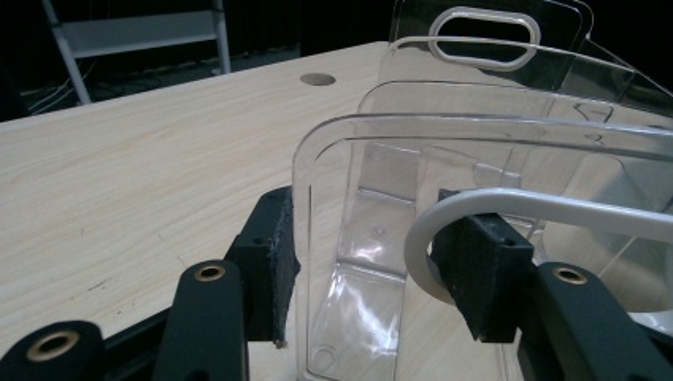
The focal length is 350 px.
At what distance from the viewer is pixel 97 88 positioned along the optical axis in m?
1.892

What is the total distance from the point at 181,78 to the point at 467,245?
7.657 feet

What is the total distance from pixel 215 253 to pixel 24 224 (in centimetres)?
13.5

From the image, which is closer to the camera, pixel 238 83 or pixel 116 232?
pixel 116 232

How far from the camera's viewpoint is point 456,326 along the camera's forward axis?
197 millimetres

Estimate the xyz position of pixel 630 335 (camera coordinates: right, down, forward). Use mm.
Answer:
(43, 21, 50)

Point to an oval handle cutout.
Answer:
(484,32)

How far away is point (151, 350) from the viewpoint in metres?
0.063

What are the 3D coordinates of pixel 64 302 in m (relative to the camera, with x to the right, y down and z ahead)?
(-0.152, 0.062, 0.191)

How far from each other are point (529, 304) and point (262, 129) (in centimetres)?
32.4

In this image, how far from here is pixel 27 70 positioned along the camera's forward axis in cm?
169.9

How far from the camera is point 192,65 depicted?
2243 millimetres

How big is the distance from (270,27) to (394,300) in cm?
263.3

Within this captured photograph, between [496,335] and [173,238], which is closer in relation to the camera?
[496,335]

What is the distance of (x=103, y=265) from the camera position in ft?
0.696

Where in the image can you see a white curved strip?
(508, 207)

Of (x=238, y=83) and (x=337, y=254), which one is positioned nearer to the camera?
(x=337, y=254)

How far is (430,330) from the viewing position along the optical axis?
0.194m

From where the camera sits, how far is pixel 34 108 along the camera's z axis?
161.1cm
